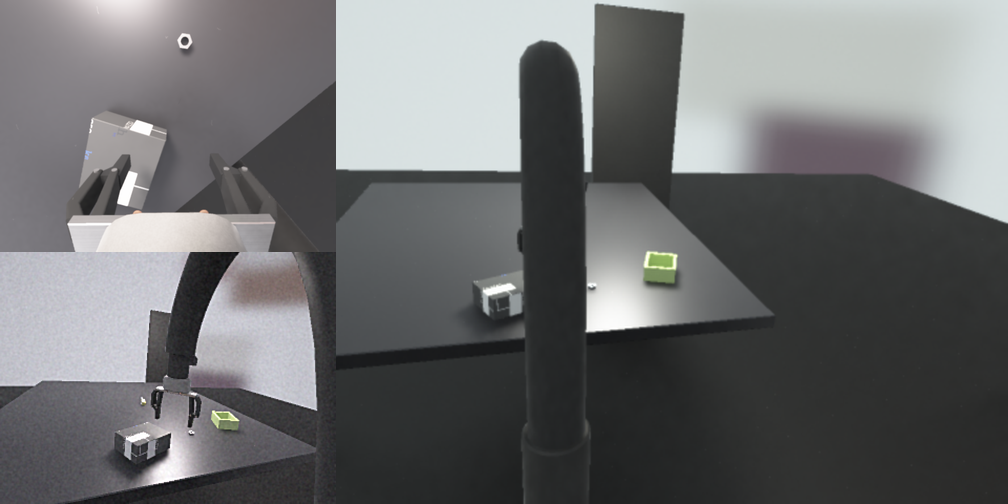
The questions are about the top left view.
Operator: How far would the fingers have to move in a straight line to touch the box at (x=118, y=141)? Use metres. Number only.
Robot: 0.073
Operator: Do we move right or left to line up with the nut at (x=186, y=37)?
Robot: right
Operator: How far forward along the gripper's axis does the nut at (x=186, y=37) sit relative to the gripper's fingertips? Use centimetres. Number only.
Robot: 7.2
